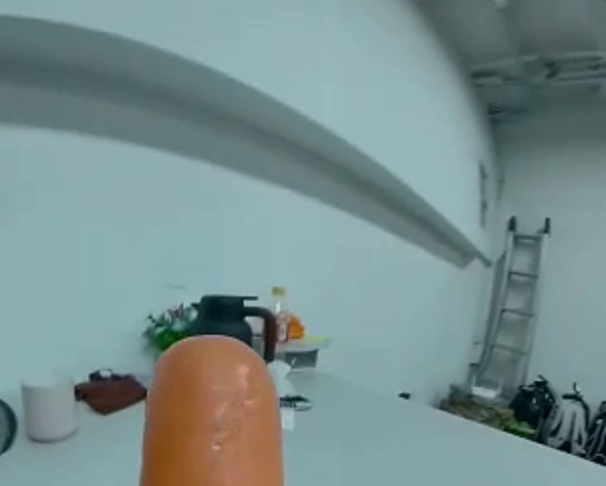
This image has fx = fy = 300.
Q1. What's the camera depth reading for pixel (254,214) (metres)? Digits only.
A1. 0.93

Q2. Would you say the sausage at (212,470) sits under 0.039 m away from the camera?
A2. No

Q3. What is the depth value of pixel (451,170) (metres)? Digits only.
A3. 1.94

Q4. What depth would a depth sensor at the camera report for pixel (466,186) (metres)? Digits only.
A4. 2.20

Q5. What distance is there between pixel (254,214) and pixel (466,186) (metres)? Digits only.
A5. 1.83

